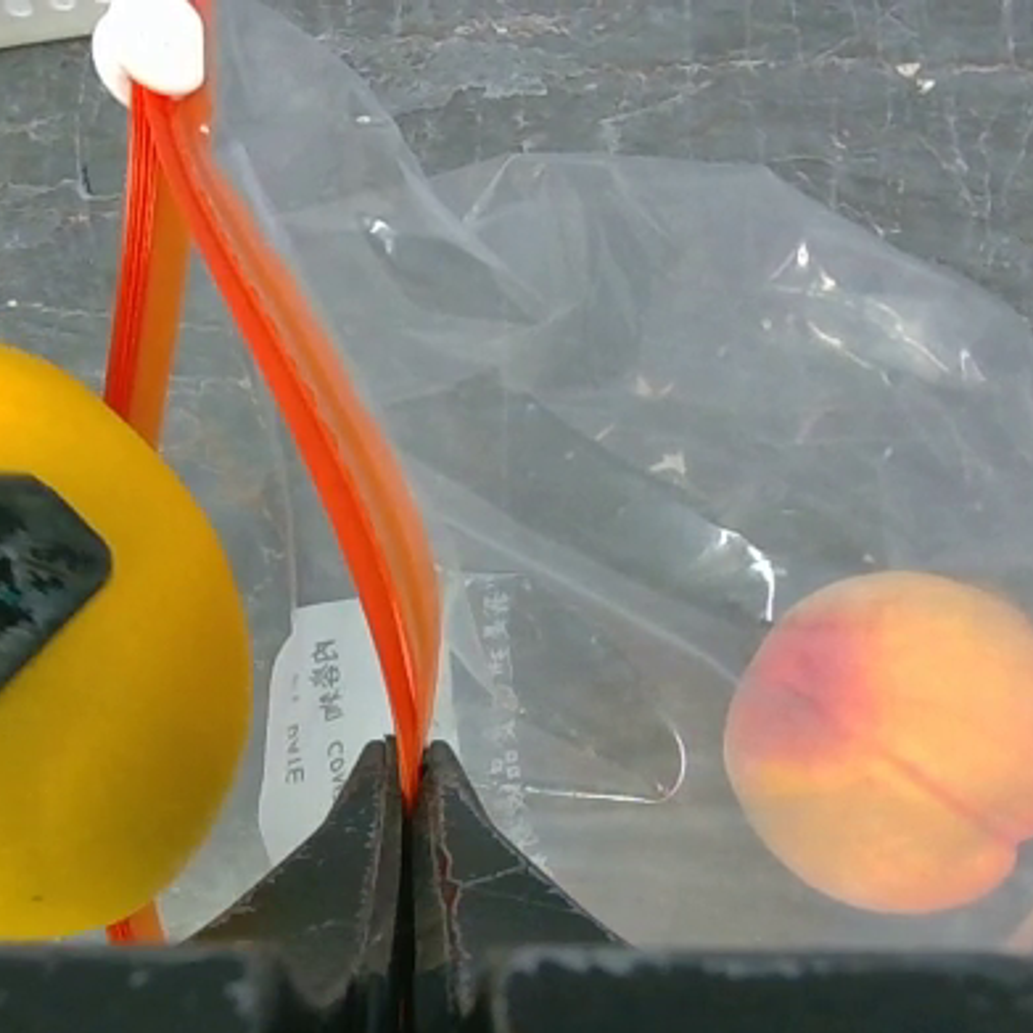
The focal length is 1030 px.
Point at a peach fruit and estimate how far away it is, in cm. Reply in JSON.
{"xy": [907, 743], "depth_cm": 29.6}
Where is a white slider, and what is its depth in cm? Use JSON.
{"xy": [149, 46], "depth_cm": 14.5}
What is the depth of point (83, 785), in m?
0.111
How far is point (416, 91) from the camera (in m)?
0.337
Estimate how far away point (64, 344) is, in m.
0.345
